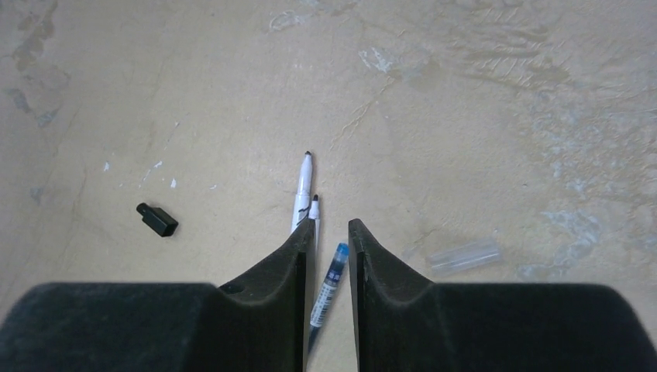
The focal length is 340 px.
From the camera's view, the hand is located, with respect to the black cap at pixel (157, 221), on the right.
The displacement taking the blue label at pixel (328, 287) to the black cap at pixel (157, 221), expressed in the camera's left/right, up/down and forward/back, is 132 mm left, 41 mm up and 31 mm forward.
